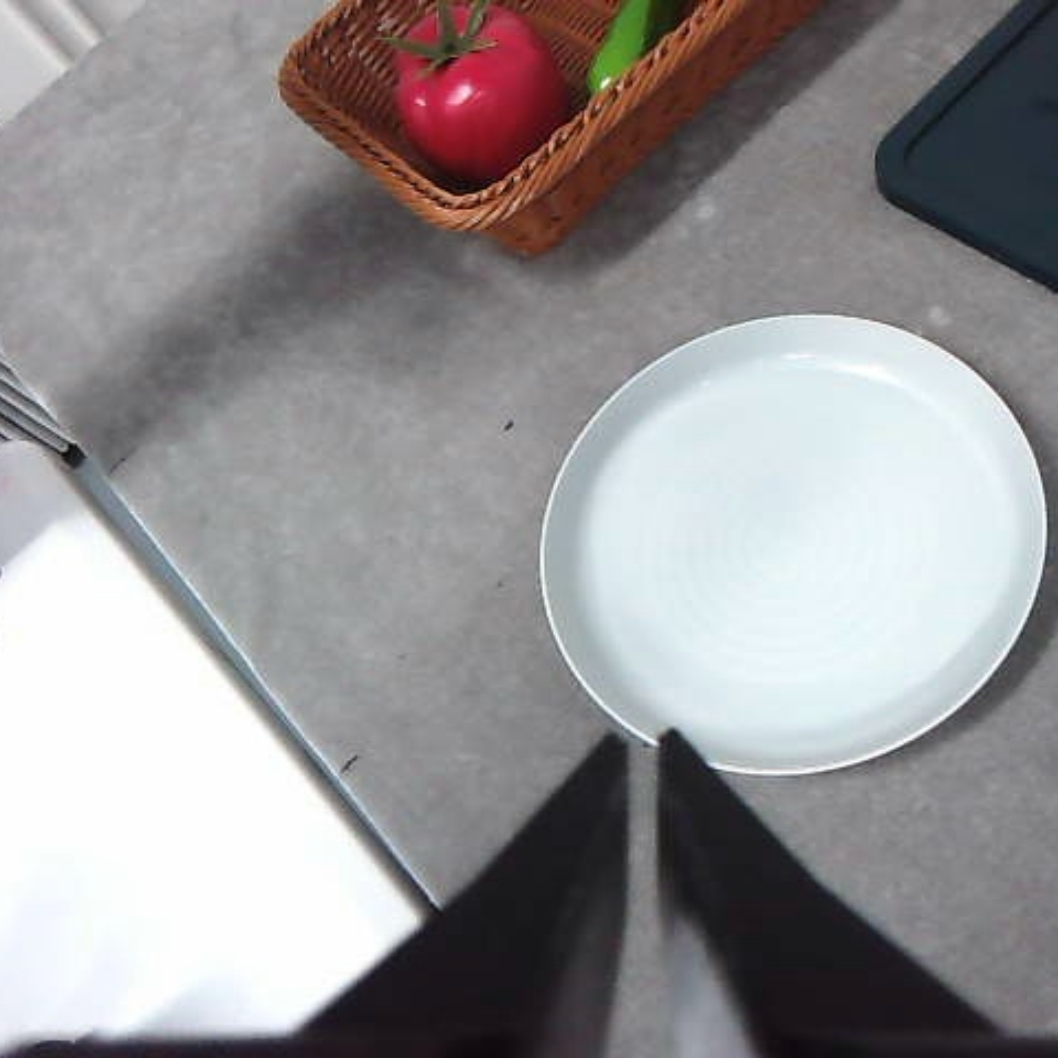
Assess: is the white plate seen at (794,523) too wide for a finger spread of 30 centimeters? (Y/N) N.
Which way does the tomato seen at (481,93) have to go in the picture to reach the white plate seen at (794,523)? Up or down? Down.
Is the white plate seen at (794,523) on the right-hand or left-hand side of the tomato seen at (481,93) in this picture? Right.
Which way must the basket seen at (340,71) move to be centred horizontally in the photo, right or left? Right.
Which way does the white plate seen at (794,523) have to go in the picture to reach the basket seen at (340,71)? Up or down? Up.
